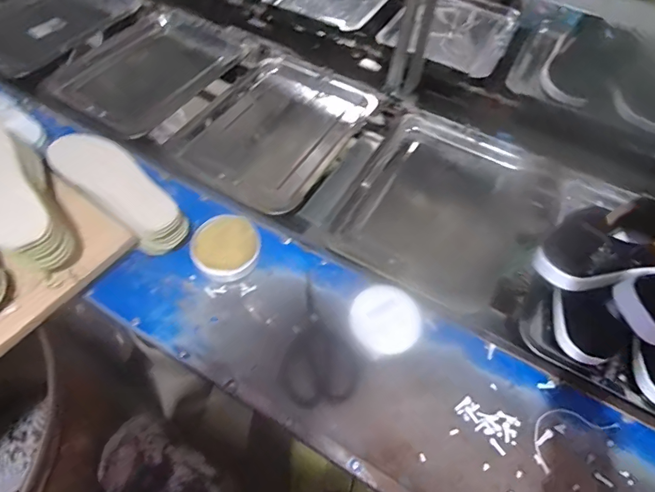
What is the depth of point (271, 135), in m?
0.754
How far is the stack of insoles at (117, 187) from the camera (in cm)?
66.7
